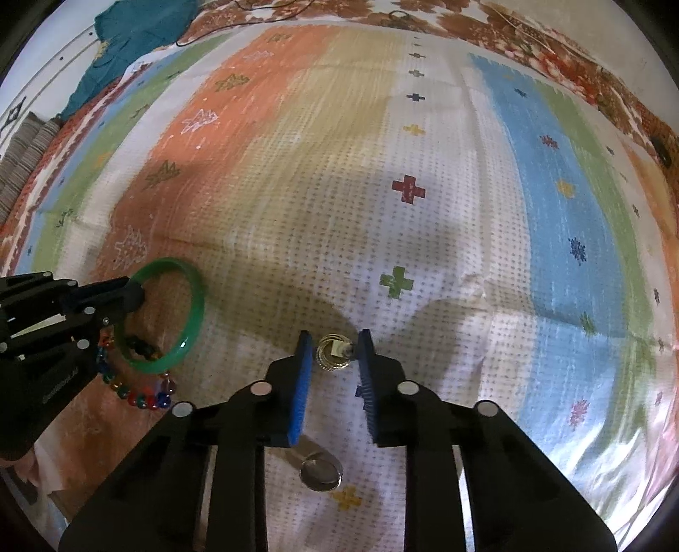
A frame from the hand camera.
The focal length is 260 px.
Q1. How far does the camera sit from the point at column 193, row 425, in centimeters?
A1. That's 6cm.

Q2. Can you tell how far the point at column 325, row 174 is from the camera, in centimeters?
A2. It's about 15cm away.

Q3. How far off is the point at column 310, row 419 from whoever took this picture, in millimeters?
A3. About 109mm from the camera.

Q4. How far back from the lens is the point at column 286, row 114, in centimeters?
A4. 18cm or so.

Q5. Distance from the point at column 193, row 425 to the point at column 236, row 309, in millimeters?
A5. They're about 76mm apart.

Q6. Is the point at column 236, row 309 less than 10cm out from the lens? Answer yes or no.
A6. no

